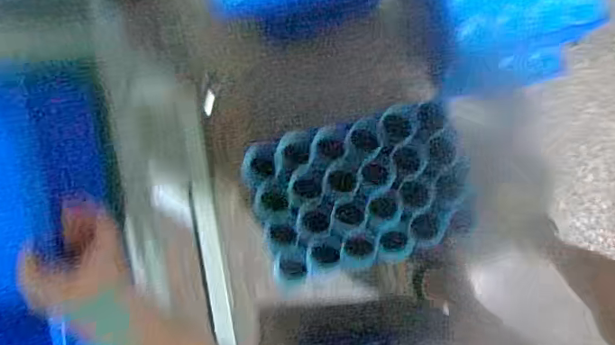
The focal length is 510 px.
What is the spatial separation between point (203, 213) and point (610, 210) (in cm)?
100.6

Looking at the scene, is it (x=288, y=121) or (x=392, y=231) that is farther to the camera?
(x=288, y=121)

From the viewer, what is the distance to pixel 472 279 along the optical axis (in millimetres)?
1181

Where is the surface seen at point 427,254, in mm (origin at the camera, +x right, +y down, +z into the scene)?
(296, 202, 1215)

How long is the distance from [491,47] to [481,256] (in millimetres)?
483

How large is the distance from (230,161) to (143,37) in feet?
1.037

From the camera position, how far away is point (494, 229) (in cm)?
116.6

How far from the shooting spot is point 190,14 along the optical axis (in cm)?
123.1

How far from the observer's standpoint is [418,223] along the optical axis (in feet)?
3.067

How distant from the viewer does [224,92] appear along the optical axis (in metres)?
1.143

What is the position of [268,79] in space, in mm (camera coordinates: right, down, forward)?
(-83, -201, 1129)

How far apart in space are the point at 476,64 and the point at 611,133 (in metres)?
0.420

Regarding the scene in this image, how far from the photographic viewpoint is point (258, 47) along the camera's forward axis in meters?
1.086

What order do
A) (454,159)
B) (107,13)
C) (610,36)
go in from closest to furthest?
(454,159) < (107,13) < (610,36)

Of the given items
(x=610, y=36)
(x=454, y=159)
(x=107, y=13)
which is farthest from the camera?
(x=610, y=36)

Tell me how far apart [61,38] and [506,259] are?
1.024 metres

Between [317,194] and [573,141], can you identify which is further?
[573,141]

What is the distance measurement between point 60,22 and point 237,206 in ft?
1.748

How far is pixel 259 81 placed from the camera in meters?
1.131

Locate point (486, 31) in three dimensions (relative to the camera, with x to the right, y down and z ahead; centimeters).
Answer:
(38.8, -30.6, 107.7)

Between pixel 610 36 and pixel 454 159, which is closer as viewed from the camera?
pixel 454 159

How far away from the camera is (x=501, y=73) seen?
109.4 centimetres

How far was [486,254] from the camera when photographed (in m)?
1.172
